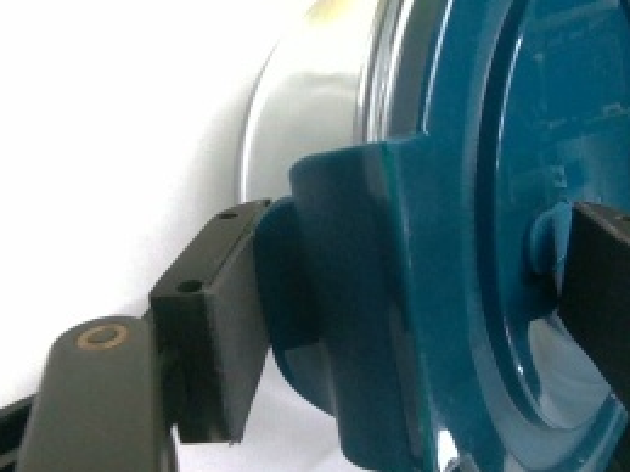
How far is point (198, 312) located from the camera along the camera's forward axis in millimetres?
76

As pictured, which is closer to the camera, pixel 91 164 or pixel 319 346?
pixel 319 346

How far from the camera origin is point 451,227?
3.22 inches

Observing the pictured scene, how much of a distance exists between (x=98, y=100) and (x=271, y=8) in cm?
6.4

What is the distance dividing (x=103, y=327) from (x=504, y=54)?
7.7 cm

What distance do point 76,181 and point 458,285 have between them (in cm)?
8.6

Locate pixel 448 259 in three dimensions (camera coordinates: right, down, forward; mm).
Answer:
(21, 4, 82)

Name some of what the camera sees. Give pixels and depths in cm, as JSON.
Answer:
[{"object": "container", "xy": [297, 120], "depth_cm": 14.0}]

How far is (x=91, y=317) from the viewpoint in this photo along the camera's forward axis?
119 millimetres

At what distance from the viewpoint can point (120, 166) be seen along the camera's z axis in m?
0.129

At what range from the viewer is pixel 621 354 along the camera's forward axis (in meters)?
0.079

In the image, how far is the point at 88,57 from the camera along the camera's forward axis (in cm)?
12.8

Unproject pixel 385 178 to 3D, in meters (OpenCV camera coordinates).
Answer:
(0.010, -0.008, 0.074)

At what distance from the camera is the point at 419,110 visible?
3.14 inches

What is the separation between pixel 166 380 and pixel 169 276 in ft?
0.052

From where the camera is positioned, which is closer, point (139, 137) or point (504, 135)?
point (504, 135)

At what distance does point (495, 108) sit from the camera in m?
0.087

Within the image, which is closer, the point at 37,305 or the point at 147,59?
the point at 37,305
